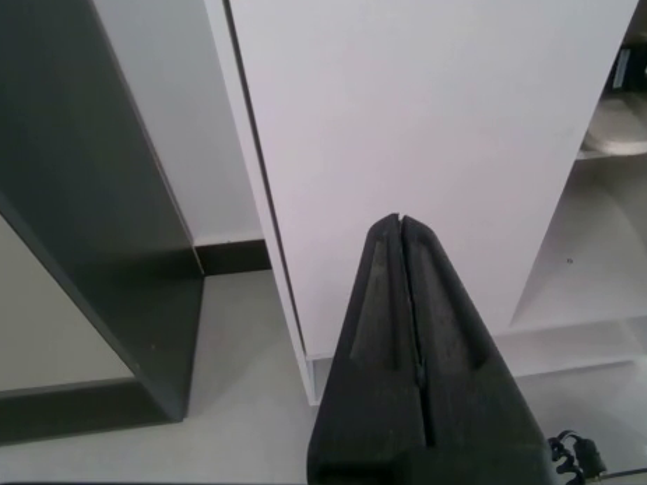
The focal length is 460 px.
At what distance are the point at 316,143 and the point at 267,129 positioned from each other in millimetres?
35

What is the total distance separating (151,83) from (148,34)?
58 mm

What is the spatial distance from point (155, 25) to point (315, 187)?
307mm

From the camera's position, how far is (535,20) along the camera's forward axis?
27.3cm

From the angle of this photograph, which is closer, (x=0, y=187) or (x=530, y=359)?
(x=0, y=187)

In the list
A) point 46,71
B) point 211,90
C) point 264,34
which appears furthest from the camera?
point 211,90

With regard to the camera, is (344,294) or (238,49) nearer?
(238,49)

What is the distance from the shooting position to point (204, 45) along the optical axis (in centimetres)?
53.8

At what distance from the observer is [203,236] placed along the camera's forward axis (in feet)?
2.45

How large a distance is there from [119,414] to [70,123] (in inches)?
14.54

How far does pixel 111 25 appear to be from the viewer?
51.6 cm

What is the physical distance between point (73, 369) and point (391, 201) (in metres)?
0.38

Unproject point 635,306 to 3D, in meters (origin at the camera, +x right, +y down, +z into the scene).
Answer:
(0.387, 0.080, 0.530)

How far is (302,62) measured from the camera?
28.3cm

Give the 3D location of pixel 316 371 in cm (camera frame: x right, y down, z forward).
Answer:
(-0.8, 17.5, 62.0)

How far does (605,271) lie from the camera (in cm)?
56.6

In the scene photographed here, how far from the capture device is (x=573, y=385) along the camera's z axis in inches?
24.21

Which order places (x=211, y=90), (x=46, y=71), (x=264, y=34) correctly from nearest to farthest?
(x=264, y=34)
(x=46, y=71)
(x=211, y=90)

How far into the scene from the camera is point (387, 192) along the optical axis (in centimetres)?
36.5

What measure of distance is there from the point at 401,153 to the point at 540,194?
139mm

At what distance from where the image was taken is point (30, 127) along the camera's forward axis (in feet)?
1.24

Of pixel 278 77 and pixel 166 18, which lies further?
pixel 166 18

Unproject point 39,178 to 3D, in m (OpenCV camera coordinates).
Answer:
(-0.223, -0.051, 0.382)
